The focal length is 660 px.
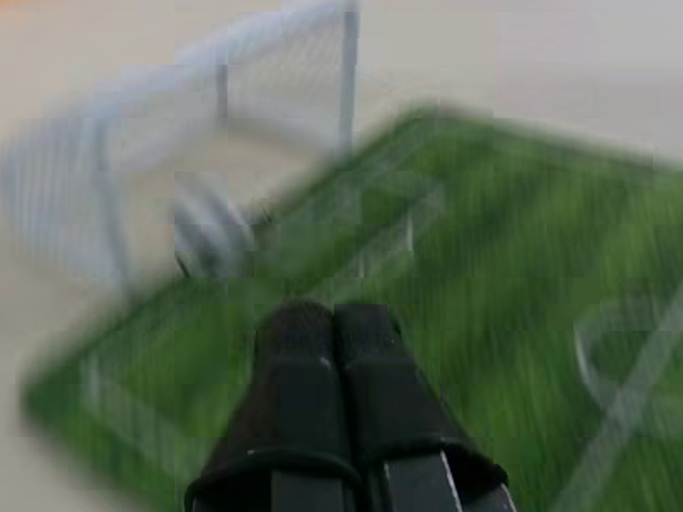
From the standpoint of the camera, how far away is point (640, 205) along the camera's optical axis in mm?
224

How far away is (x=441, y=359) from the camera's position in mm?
167

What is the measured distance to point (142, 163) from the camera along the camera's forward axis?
0.257 metres

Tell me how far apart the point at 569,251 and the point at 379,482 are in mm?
157

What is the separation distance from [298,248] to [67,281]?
0.240 feet

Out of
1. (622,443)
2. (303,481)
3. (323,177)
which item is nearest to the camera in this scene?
(303,481)

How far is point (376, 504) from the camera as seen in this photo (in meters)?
0.061

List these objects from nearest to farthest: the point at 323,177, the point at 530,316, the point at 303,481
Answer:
the point at 303,481 < the point at 530,316 < the point at 323,177

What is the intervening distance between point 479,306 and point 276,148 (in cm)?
11.4

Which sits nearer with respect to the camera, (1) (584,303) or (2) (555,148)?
(1) (584,303)

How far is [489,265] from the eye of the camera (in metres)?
0.199

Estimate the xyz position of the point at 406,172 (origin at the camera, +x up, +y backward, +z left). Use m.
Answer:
(0.030, -0.242, -0.023)

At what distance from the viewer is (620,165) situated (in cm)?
24.6

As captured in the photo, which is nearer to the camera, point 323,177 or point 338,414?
point 338,414

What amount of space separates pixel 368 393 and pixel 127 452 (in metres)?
0.096

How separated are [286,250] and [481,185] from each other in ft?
0.252

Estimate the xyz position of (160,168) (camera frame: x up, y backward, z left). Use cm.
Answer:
(3.4, -25.2, 7.0)

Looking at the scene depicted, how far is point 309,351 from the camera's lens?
0.259 feet

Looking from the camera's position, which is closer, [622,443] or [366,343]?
[366,343]

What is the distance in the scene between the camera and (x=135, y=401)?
0.518 feet

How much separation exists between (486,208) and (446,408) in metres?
0.158

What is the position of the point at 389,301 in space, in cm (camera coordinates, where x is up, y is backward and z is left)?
(-1.3, -18.3, -1.3)

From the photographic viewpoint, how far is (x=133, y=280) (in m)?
0.195
